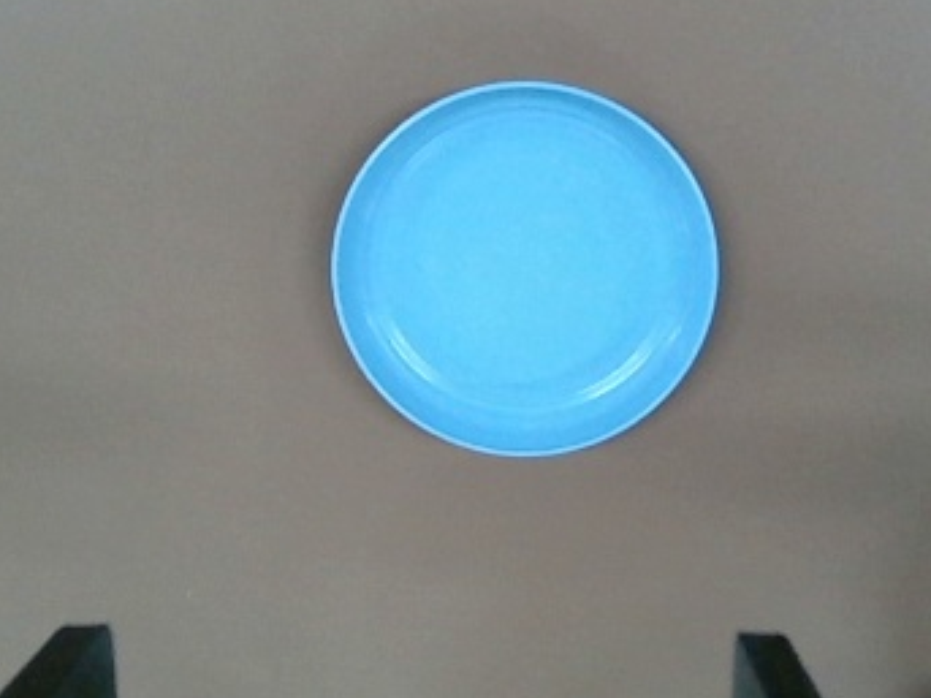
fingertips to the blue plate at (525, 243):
40 centimetres
